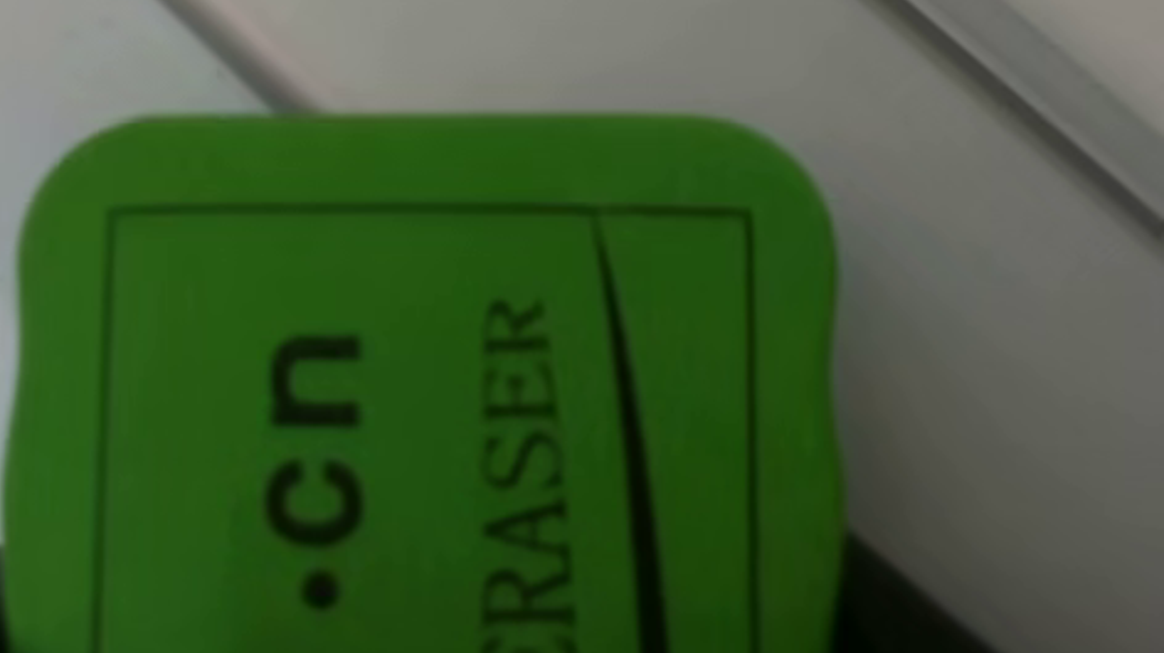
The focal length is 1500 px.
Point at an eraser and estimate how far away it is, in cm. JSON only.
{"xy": [425, 491], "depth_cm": 9.6}
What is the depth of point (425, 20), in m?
0.13
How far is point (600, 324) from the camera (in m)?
0.10
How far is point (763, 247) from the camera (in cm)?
9.7
